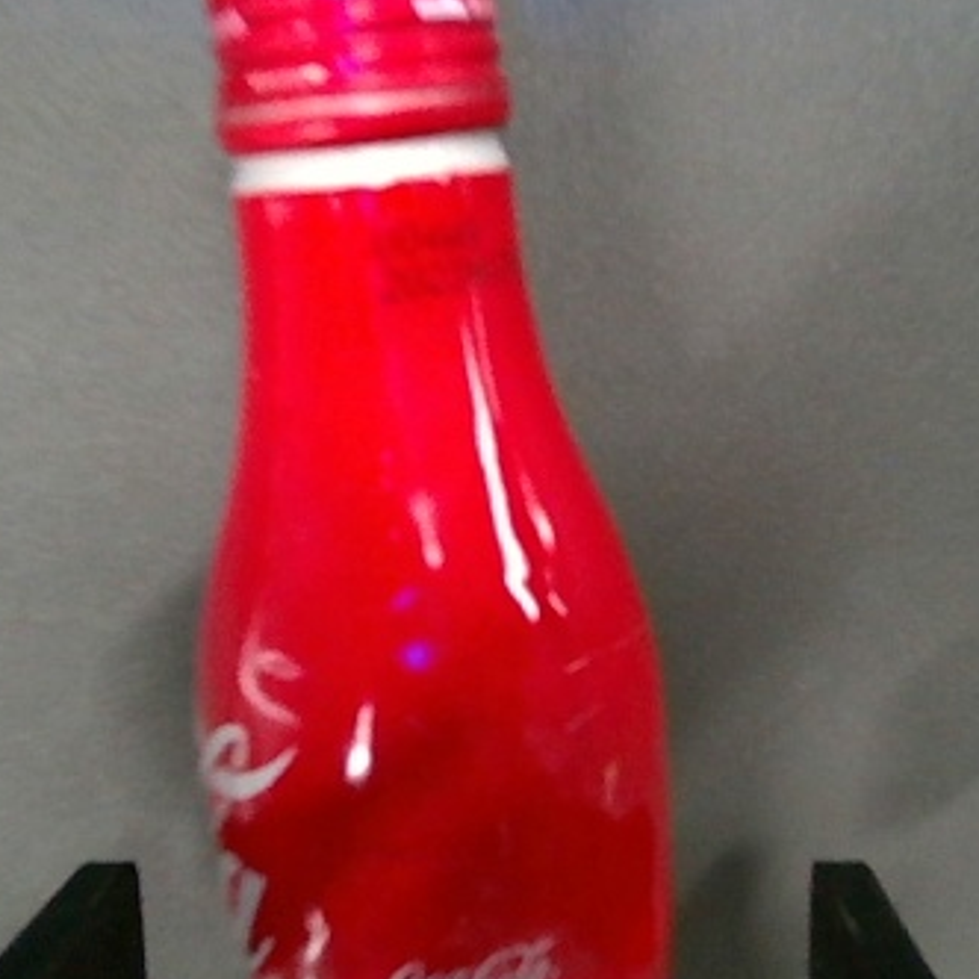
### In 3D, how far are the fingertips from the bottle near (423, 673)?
2.5 inches

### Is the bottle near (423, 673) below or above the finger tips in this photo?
above

